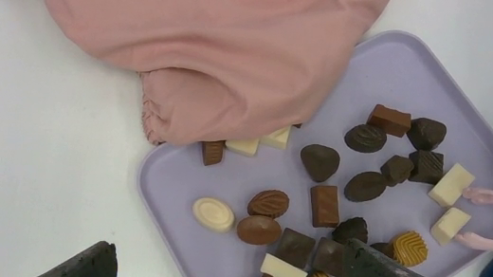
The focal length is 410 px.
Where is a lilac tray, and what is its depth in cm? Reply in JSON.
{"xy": [396, 77], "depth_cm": 39.4}
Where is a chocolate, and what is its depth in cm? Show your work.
Location: (318, 156)
Endpoints: (313, 144), (329, 176)
Span in pixels = sqrt((329 - 313)**2 + (176 - 144)**2) = 36 px
Real span ~ 3.1 cm
Distance from the camera = focal length * real span / span in pixels = 410 * 3.1 / 36 = 35.3 cm
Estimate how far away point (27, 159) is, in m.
0.366
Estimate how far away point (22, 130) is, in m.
0.373
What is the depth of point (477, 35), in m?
0.413
